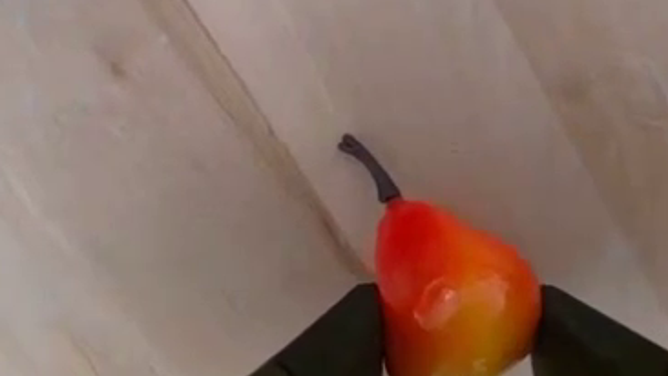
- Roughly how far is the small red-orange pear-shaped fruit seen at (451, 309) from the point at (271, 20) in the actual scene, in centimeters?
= 5.9
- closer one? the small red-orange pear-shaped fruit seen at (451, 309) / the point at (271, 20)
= small red-orange pear-shaped fruit seen at (451, 309)
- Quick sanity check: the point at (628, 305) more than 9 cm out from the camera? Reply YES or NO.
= YES
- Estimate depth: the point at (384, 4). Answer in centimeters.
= 10.5
